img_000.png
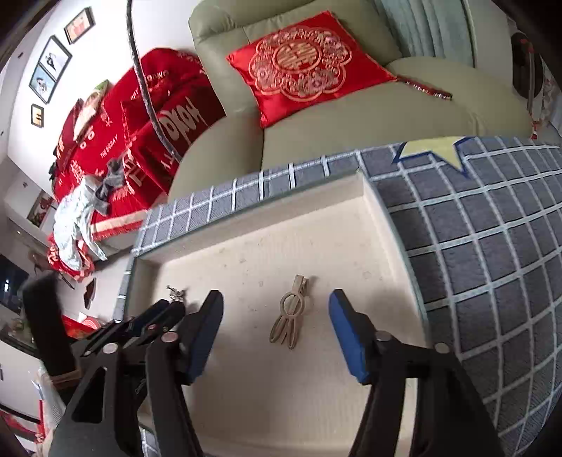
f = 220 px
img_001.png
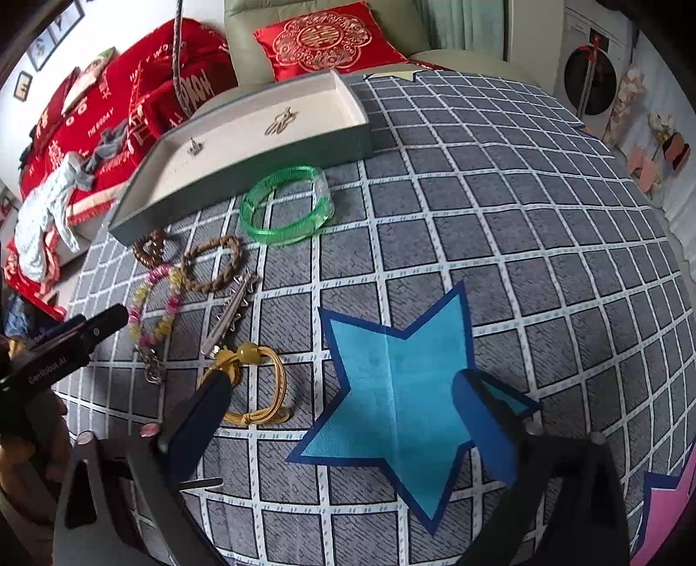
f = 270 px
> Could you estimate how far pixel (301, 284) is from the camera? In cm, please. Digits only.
16.6
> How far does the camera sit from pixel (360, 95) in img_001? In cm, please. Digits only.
28.0
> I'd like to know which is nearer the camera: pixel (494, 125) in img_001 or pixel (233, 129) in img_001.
pixel (494, 125) in img_001
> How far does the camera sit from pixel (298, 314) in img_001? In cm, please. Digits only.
15.7
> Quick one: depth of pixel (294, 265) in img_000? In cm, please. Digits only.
17.9
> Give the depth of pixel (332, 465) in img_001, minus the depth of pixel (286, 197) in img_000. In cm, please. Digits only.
-6.5
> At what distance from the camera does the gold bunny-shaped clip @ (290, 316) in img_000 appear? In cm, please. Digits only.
15.5
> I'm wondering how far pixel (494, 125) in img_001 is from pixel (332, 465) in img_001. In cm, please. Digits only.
34.1
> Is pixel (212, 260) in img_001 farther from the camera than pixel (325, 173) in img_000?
No
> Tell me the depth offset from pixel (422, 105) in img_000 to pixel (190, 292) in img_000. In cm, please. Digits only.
-9.2
